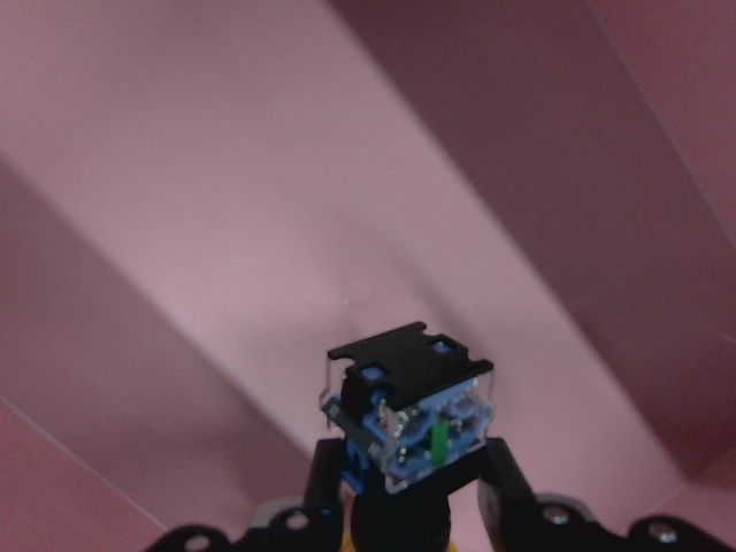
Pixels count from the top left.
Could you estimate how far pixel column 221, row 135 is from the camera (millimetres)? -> 156 mm
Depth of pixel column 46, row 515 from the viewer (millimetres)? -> 160 mm
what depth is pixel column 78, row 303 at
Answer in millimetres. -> 165 mm
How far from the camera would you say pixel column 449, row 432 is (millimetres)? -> 128 mm
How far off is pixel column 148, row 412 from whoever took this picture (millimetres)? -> 177 mm
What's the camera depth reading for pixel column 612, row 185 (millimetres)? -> 171 mm
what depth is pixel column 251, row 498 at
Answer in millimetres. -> 191 mm
